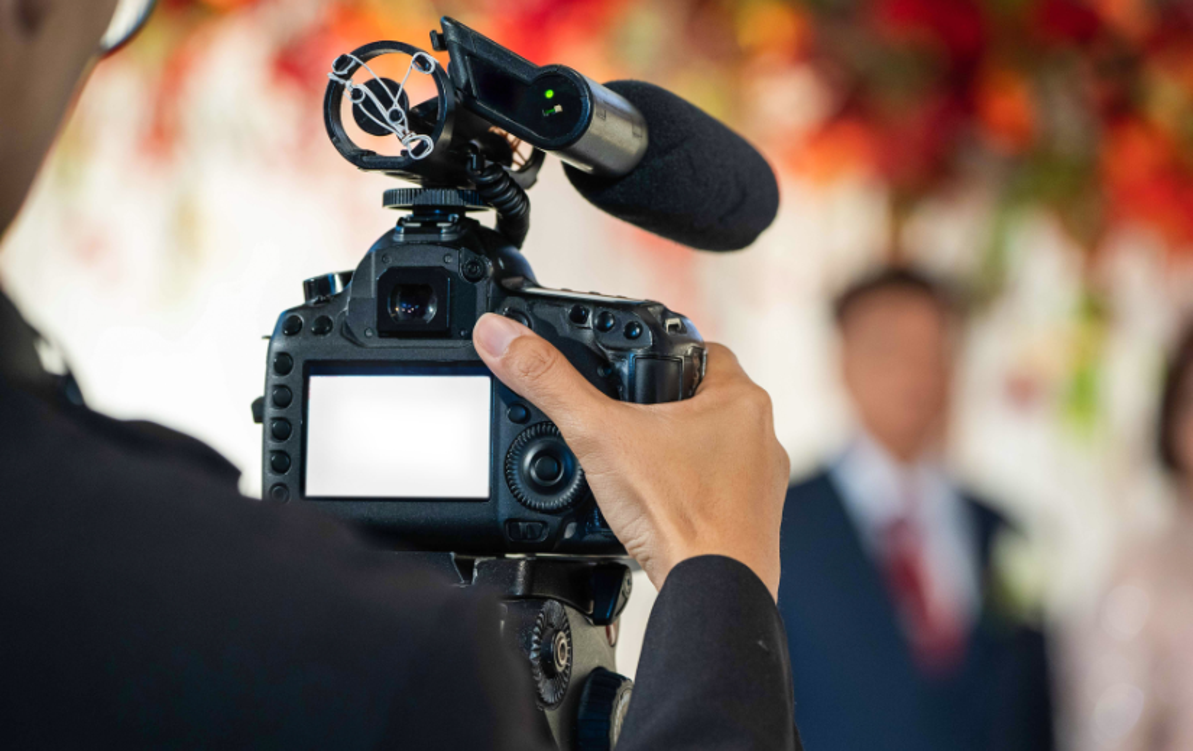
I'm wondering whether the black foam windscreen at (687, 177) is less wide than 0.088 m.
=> yes
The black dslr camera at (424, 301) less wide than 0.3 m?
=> yes
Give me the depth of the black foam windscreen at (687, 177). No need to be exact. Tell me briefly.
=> Along the camera's viewing axis, the black foam windscreen at (687, 177) is 0.60 m out.
